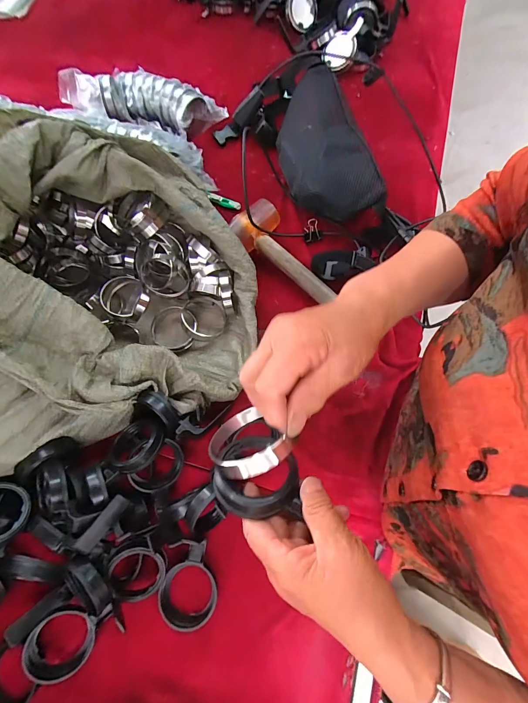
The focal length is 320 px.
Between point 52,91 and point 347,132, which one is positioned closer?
point 347,132

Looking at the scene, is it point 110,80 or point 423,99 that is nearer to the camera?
point 110,80

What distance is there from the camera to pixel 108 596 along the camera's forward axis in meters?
0.371

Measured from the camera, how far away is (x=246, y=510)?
0.797 ft

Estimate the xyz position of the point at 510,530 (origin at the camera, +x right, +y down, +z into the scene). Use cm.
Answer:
(12.8, 9.3, 16.6)

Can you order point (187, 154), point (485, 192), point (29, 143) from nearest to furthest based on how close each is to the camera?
point (485, 192) → point (29, 143) → point (187, 154)

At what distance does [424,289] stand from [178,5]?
38.46 inches

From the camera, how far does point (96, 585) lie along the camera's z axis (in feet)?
1.198

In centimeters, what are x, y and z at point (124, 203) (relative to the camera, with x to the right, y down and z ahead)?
(-20.5, -21.8, 47.1)

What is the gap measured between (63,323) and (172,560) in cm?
33.4

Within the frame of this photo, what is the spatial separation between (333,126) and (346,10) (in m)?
0.414

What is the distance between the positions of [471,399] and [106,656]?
1.720 feet

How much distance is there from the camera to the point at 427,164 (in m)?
0.619

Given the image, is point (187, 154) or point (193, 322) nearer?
point (193, 322)

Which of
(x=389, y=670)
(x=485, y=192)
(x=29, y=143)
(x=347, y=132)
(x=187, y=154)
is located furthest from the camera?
(x=187, y=154)

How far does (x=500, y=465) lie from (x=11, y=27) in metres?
1.287

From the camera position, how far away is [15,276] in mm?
373

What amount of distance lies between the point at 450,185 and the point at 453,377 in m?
1.877

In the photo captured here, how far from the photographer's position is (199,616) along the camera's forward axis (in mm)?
397

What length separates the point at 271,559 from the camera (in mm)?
222

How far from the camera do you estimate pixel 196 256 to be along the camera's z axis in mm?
481

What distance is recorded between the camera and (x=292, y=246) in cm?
54.9

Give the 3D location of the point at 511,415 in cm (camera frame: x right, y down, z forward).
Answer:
(13.8, 3.6, 17.8)
